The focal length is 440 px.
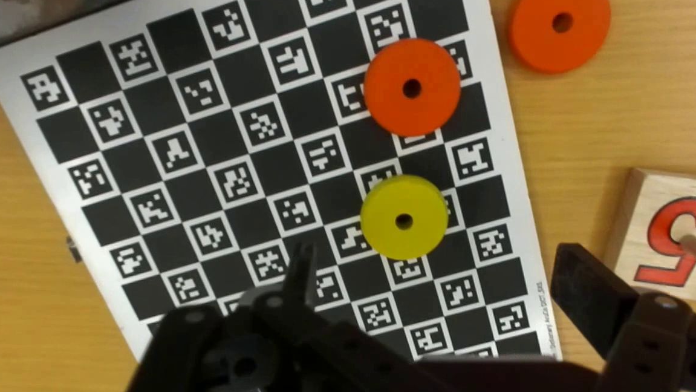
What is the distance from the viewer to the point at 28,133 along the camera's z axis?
0.622 ft

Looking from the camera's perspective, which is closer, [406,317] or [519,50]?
[519,50]

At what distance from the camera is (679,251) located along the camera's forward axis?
0.618ft

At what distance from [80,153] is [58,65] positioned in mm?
36

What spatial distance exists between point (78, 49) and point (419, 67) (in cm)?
13.6

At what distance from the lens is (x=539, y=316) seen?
0.208 meters

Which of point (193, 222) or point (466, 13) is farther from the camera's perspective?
point (193, 222)

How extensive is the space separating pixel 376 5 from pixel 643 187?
131 mm

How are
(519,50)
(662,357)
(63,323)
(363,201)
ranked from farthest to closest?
1. (63,323)
2. (363,201)
3. (519,50)
4. (662,357)

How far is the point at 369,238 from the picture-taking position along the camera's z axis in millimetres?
189

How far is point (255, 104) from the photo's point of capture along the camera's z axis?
7.23 inches

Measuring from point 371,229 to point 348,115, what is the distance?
0.049 meters

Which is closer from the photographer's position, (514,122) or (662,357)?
(662,357)

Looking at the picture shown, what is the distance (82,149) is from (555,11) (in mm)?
199

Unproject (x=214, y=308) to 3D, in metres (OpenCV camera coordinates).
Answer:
(-0.034, 0.028, 0.112)

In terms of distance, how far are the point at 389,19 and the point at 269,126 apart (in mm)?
64

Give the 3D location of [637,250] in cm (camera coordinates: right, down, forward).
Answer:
(12.4, 2.4, 19.0)

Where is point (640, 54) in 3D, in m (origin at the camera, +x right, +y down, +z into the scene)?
(0.117, -0.056, 0.176)

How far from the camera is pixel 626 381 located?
0.080 m

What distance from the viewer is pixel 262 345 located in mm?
113

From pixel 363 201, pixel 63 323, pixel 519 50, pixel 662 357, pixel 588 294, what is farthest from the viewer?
pixel 63 323

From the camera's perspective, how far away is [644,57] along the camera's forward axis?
0.177m

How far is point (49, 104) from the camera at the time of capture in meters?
0.186
